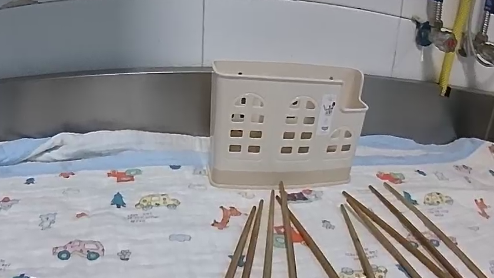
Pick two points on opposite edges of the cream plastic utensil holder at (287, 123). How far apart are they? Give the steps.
Actual size ≈ 15.4 cm
Edges: (287, 186), (290, 64)
Apparent size = √((290 - 287)² + (186 - 64)²) = 122 px
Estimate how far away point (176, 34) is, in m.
0.481
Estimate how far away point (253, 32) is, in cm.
49.1
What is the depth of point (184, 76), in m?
0.485
